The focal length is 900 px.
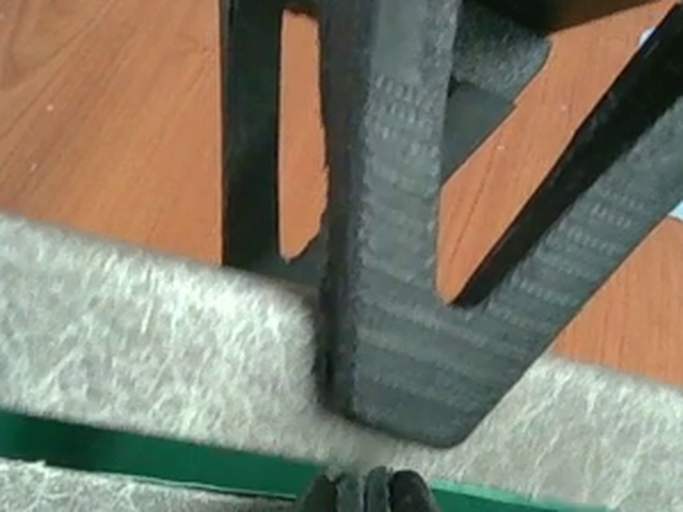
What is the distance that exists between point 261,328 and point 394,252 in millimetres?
15

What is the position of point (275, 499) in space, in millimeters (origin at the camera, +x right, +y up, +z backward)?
(-7, -26, -98)

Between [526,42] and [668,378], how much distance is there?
23.5 cm

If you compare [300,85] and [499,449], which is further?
[300,85]

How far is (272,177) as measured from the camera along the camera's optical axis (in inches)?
6.24

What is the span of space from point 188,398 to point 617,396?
0.173 ft

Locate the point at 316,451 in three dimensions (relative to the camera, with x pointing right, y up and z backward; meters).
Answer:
(-0.003, -0.020, -0.094)

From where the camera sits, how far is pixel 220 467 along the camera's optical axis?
0.103 m

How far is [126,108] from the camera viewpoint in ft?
1.356

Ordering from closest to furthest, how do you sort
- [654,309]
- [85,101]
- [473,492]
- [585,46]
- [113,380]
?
[113,380]
[473,492]
[654,309]
[85,101]
[585,46]

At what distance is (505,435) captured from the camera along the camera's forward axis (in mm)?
103

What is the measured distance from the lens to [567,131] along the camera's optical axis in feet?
1.440

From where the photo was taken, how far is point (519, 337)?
0.315 feet

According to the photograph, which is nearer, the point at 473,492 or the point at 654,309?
the point at 473,492

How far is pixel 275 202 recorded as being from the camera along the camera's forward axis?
0.511 ft

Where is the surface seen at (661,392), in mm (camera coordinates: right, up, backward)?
(40, -17, -113)

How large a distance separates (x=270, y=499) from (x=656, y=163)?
0.055 meters

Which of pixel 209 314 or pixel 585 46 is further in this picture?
pixel 585 46

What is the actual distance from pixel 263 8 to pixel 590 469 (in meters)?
0.096

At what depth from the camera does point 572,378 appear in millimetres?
106

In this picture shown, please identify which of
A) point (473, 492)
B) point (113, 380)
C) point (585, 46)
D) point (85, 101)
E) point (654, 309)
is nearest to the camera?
point (113, 380)

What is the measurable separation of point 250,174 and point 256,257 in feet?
0.047

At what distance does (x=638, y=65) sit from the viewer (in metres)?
0.103
